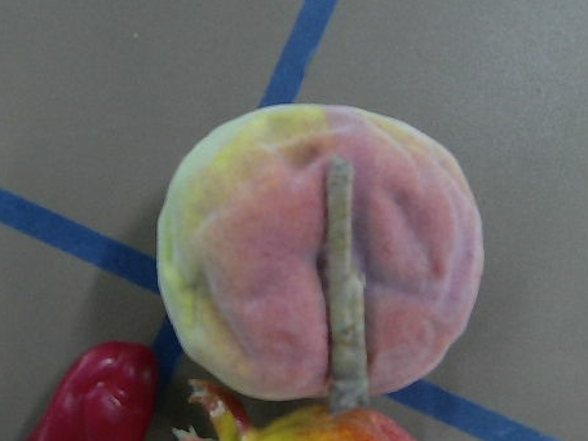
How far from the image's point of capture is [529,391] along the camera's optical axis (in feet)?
0.633

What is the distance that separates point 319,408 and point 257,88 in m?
0.103

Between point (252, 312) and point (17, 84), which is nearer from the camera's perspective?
point (252, 312)

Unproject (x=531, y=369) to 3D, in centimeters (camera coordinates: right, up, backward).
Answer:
(7.7, -4.8, -19.4)

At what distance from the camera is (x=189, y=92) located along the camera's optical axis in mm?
195

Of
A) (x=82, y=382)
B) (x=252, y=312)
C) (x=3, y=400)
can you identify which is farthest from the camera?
(x=3, y=400)

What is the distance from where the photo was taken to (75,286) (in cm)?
18.8

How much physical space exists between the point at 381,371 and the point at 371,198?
4.0 cm

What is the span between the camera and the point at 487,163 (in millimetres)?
198

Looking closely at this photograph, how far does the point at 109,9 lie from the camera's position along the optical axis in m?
0.195

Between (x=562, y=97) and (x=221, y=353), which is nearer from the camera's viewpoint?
(x=221, y=353)

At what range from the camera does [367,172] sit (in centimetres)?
12.9

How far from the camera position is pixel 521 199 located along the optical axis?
0.198 m

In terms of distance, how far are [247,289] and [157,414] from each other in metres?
0.082

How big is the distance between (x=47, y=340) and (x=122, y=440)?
0.045m

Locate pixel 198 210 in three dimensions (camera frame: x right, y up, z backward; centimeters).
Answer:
(-2.1, 0.2, -13.0)

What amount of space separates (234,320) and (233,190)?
2.8 centimetres

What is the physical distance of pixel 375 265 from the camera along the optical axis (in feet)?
0.426

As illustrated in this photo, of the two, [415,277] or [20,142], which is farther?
[20,142]

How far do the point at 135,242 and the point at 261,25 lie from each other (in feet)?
0.270

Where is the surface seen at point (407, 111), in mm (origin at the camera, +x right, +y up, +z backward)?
(37, 36, -198)

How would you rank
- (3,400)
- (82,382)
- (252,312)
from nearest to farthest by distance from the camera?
(252,312) → (82,382) → (3,400)

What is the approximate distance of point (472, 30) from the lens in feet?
0.662
